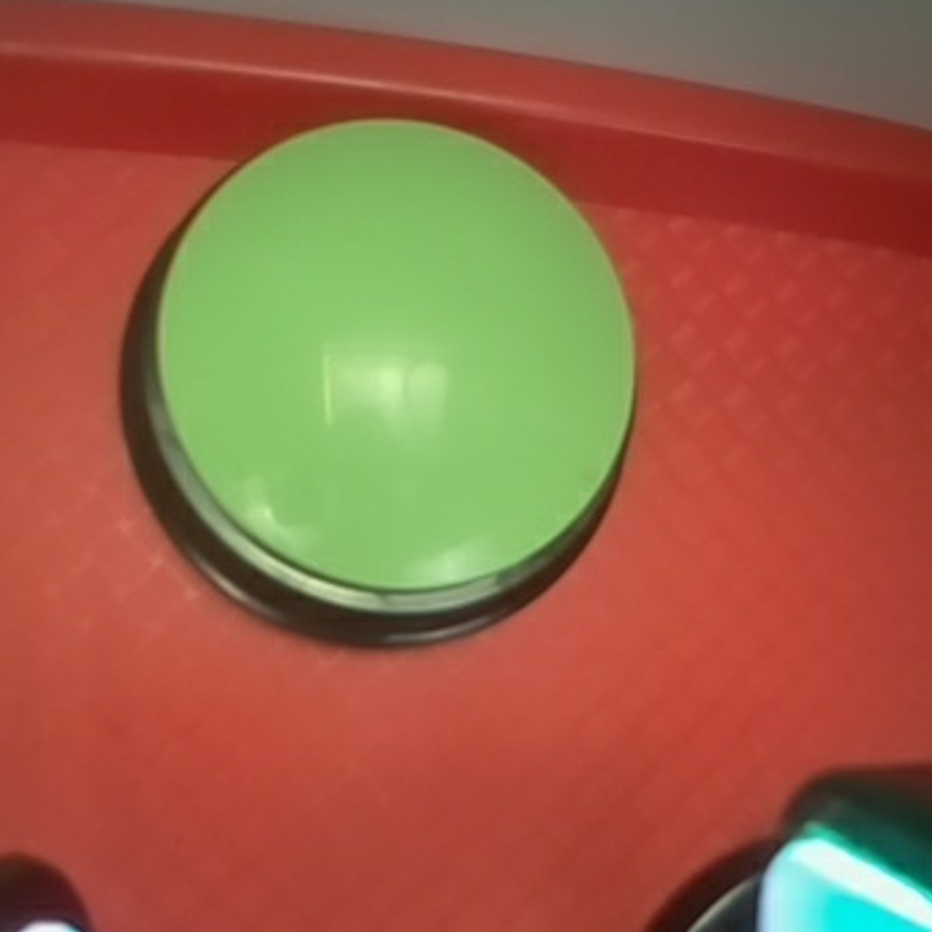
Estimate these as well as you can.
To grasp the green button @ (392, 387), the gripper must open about 69 mm.
